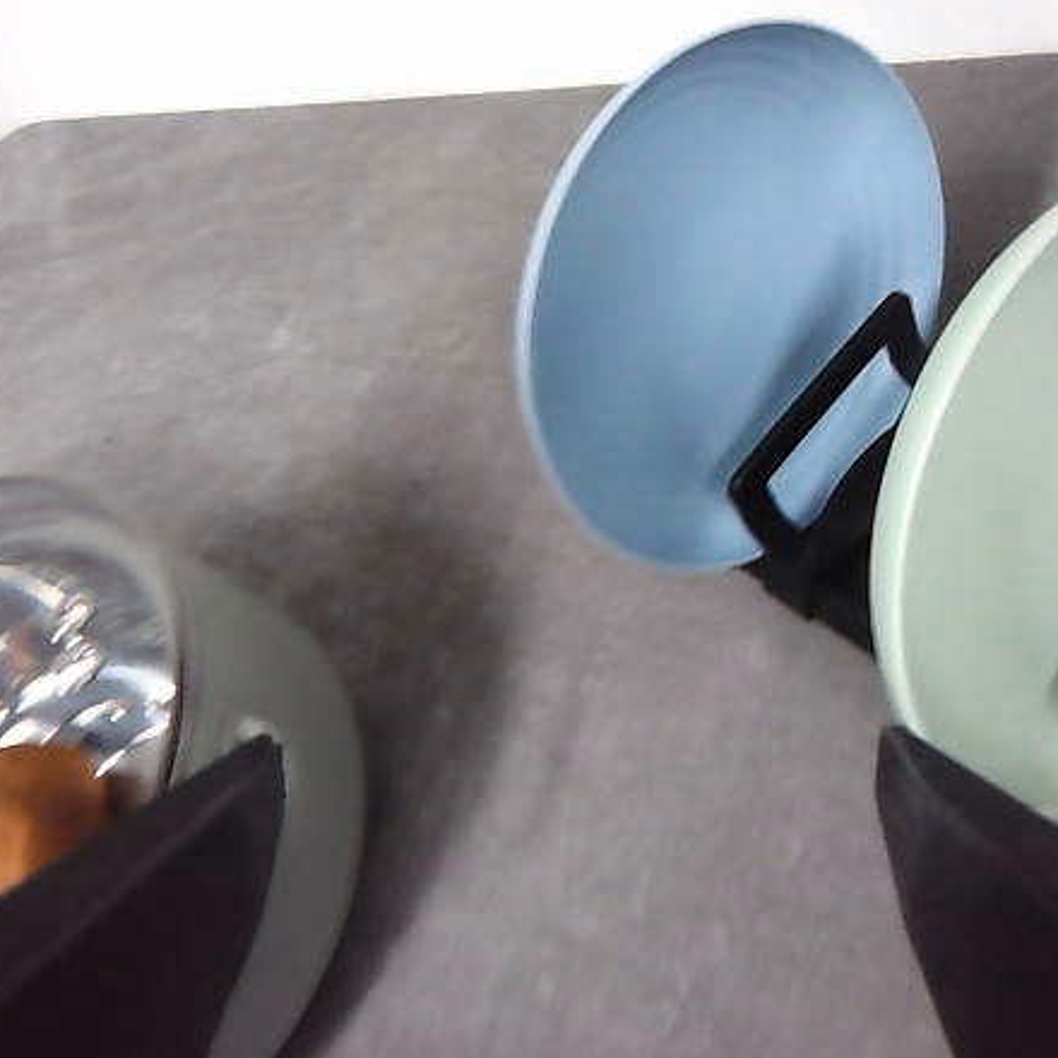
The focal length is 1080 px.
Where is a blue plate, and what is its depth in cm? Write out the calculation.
Pixel: (739, 207)
Opposite edges: (560, 487), (886, 67)
Apparent size = sqrt((886 - 560)^2 + (487 - 67)^2) = 532 px
Real size: about 19.3 cm
Distance = focal length * real size / apparent size = 1080 * 19.3 / 532 = 39.2 cm
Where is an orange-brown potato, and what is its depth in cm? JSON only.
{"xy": [22, 804], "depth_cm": 42.2}
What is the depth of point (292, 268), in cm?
69.5
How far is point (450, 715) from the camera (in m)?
0.49
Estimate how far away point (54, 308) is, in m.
0.77
